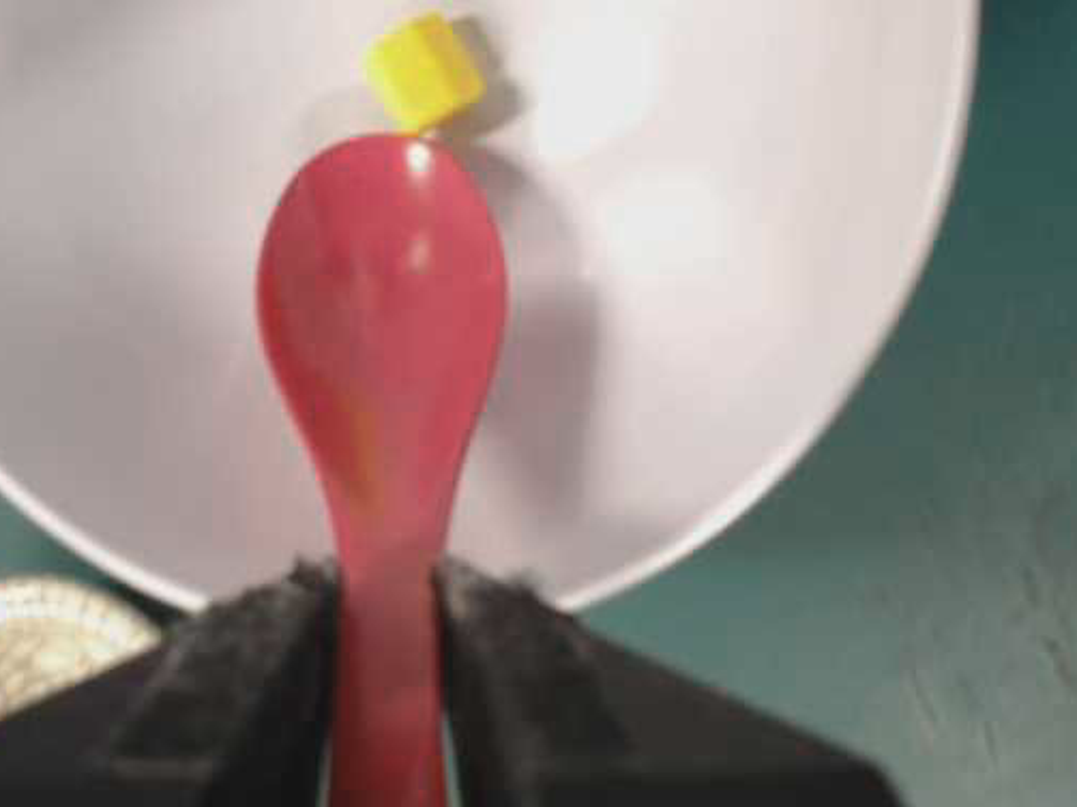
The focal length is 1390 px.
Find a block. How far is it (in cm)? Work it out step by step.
Location: (423, 67)
Endpoints: (380, 97), (464, 48)
Size in the image = sqrt((464 - 380)**2 + (97 - 48)**2) = 97 px
Physical size ~ 1.6 cm
Distance from the camera = focal length * physical size / size in the image = 1390 * 1.6 / 97 = 22.9 cm
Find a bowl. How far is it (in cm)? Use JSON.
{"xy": [11, 282], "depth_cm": 21.5}
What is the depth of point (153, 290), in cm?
23.3
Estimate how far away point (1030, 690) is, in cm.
26.1
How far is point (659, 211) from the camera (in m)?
0.230
